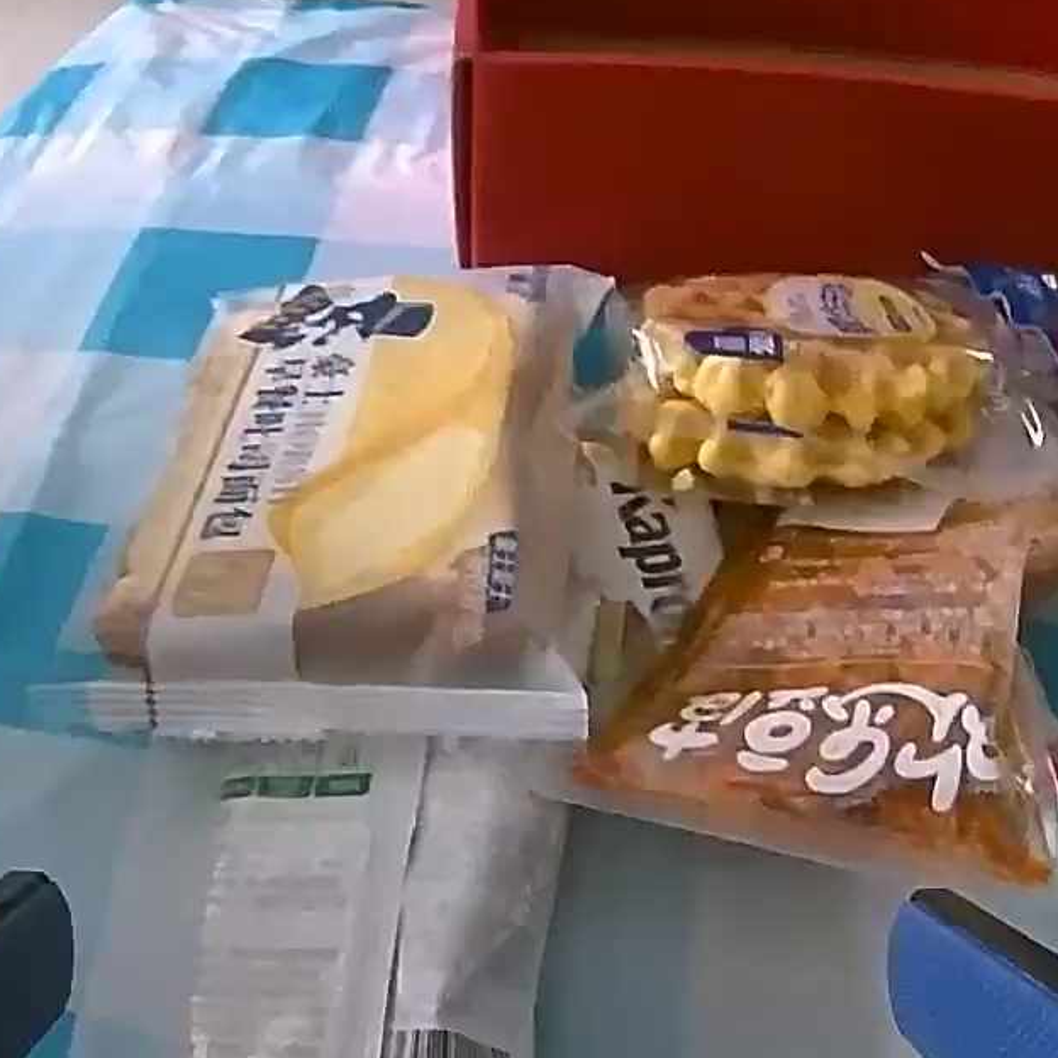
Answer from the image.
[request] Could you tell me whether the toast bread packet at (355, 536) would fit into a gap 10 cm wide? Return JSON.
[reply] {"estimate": true}
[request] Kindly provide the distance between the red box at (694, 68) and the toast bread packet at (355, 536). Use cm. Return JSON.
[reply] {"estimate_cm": 14}
